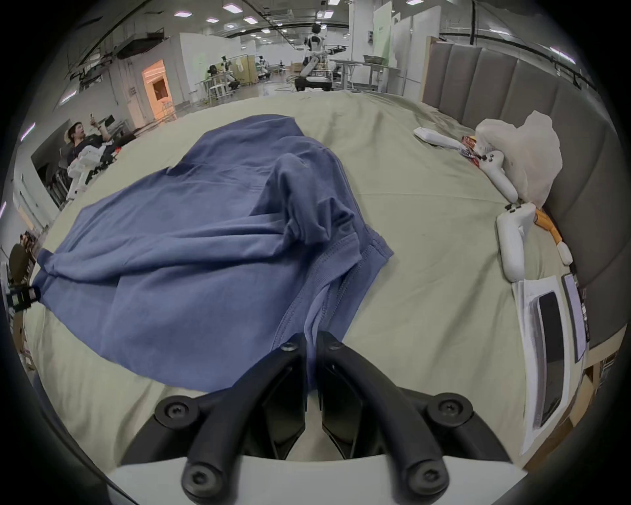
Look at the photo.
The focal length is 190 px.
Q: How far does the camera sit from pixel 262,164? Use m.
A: 0.213m.
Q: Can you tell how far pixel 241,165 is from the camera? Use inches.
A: 8.4in.
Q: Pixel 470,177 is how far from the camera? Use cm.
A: 22.8cm.
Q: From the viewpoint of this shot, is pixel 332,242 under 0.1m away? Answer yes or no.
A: No.
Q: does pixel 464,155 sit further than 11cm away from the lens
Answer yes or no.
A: Yes.
